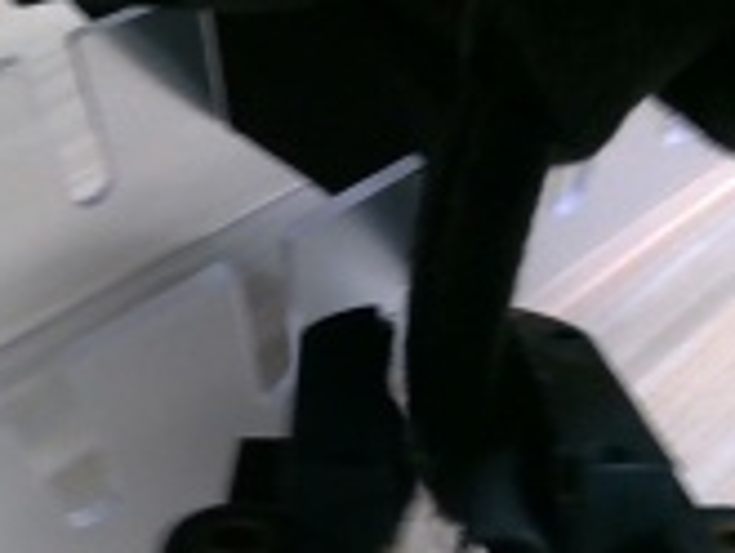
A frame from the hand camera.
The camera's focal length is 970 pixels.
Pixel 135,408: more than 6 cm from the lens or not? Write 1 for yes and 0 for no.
1
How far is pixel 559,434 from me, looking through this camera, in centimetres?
About 8.3 cm.
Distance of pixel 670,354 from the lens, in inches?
About 8.9 in.
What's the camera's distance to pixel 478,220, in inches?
About 3.1 in.
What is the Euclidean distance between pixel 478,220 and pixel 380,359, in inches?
About 0.9 in.
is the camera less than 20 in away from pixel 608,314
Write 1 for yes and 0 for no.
1
